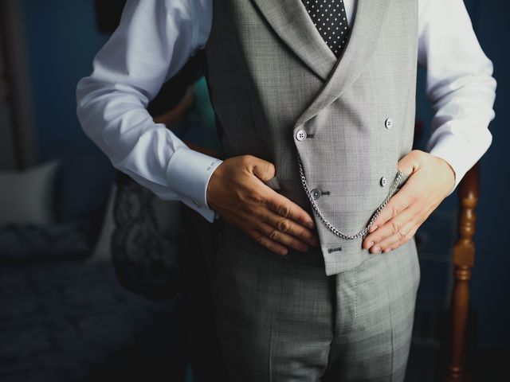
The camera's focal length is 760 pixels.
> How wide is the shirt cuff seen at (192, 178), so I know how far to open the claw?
0.084 m
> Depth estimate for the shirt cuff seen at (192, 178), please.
1.078 m
